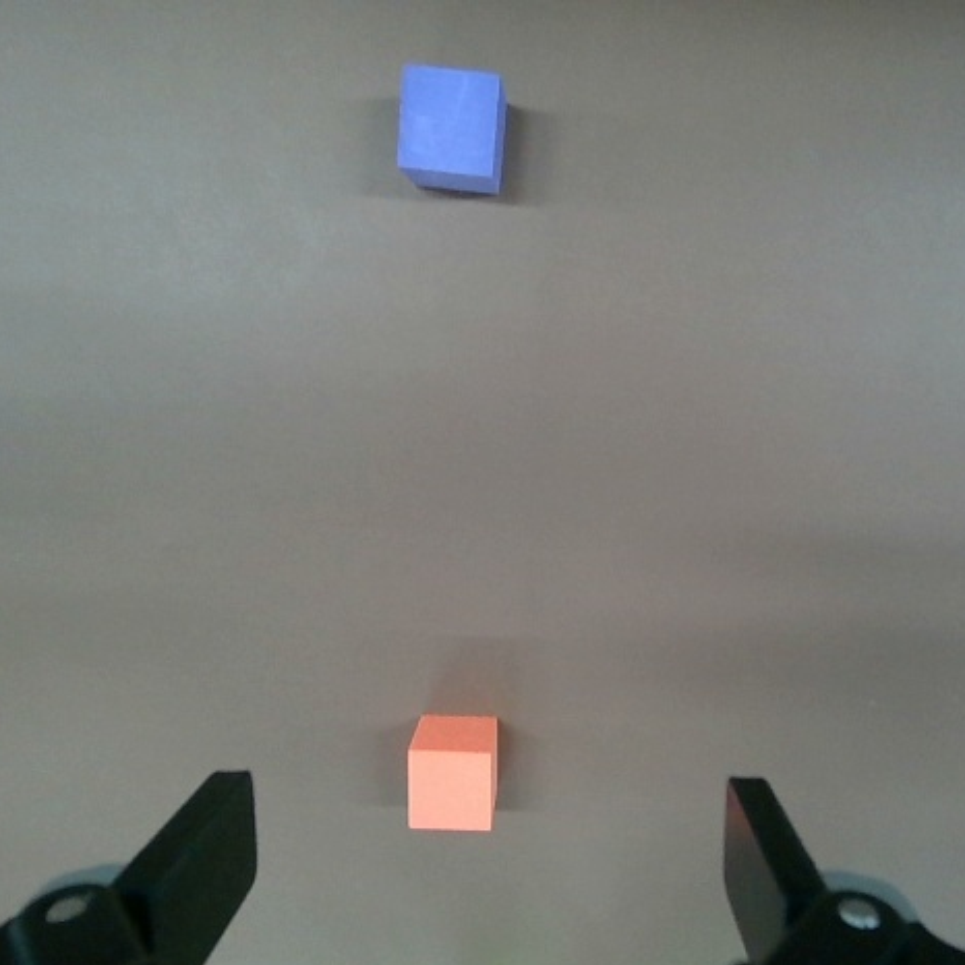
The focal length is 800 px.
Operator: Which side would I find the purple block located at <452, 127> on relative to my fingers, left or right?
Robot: left
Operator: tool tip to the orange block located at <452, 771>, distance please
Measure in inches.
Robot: 17.3
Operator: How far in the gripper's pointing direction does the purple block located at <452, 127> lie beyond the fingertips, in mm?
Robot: 355
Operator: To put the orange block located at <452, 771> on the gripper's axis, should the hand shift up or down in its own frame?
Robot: down
